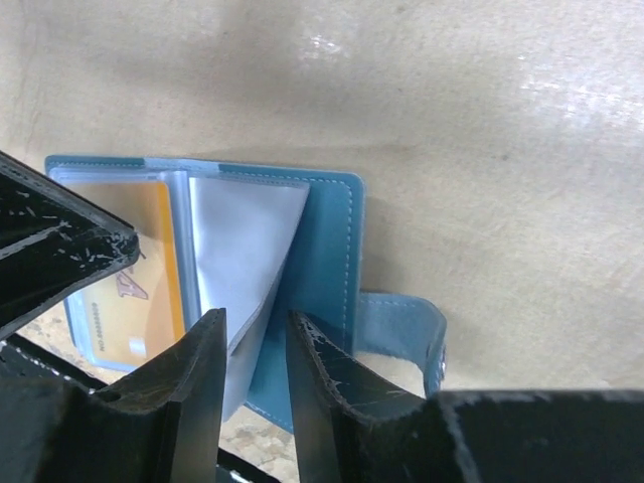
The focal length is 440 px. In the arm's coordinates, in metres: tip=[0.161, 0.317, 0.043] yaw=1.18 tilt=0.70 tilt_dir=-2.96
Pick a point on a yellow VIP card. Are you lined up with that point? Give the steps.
Yellow VIP card: pixel (133, 301)
Going straight down, the gripper lands at: (282, 302)
Error right in the picture ≈ -0.068 m
Error up in the picture ≈ -0.008 m
Picture right, in the arm's axes = (cos(yaw), sin(yaw)) = (cos(1.18), sin(1.18)) = (0.381, 0.925)
Picture up, in the arm's axes = (-sin(yaw), cos(yaw)) = (-0.925, 0.381)
Move = error right · picture right + error up · picture up = -0.068 · (0.381, 0.925) + (-0.008) · (-0.925, 0.381) = (-0.019, -0.066) m
Target = tip + move = (0.161, 0.317) + (-0.019, -0.066) = (0.142, 0.251) m
Length of the move = √((-0.019)² + (-0.066)²) = 0.069 m
Lined up (within 0.02 m)? 0.069 ≥ 0.02, so no
